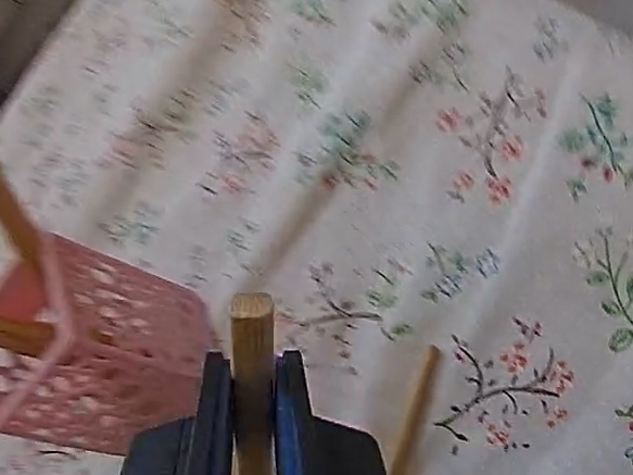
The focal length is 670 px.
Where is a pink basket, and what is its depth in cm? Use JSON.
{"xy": [87, 392], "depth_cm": 27.1}
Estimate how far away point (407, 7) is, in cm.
32.1
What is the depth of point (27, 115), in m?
0.56
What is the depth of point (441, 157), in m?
0.29
